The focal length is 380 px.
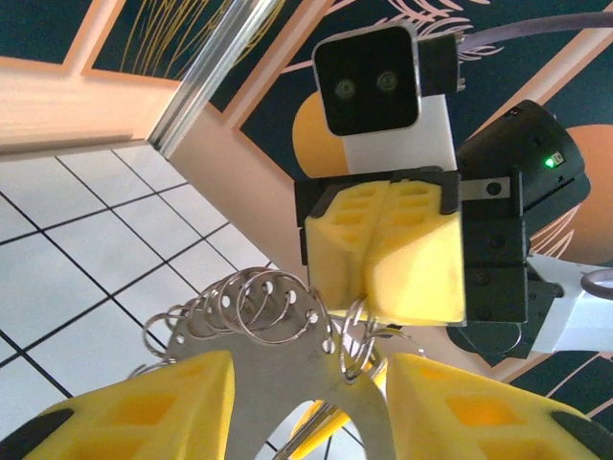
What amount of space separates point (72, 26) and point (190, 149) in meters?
0.34

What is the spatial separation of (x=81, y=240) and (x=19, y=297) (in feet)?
0.33

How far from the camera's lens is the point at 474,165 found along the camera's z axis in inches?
8.98

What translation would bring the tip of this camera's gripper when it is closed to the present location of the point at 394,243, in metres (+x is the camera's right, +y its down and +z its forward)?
(0.023, -0.031, 0.011)

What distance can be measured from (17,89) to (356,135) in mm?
416

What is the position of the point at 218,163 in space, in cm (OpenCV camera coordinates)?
(-16.6, -13.3, 73.5)

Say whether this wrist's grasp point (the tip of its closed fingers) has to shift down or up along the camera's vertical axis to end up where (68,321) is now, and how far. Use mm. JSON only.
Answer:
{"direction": "down", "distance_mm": 48}

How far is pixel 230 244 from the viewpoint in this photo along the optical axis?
0.62m

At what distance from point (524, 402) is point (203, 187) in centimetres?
74.0

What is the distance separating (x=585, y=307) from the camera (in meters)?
0.26

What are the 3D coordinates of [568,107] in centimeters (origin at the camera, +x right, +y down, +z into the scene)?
(40.1, -18.9, 56.9)

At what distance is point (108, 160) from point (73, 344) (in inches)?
12.26

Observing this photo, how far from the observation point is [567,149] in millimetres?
211

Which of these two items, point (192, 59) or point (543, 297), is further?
point (192, 59)

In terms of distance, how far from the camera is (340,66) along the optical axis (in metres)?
0.16

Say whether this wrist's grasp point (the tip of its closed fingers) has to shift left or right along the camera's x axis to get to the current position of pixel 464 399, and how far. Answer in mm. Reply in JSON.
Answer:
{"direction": "right", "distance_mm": 28}

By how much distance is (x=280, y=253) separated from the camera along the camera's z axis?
2.487ft

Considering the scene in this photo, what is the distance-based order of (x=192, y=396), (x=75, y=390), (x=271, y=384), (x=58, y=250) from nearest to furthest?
(x=192, y=396) → (x=271, y=384) → (x=75, y=390) → (x=58, y=250)

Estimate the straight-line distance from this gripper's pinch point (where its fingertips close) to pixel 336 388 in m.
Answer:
0.02

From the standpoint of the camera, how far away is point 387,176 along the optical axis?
0.17 metres

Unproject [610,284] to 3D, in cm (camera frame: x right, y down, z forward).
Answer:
(22.0, 3.7, 27.0)

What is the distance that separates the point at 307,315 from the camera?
0.12m

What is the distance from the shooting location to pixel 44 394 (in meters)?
0.29

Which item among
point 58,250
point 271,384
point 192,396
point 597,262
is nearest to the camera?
point 192,396

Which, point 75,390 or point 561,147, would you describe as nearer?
point 561,147

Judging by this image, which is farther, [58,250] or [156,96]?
[156,96]

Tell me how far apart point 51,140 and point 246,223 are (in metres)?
0.36
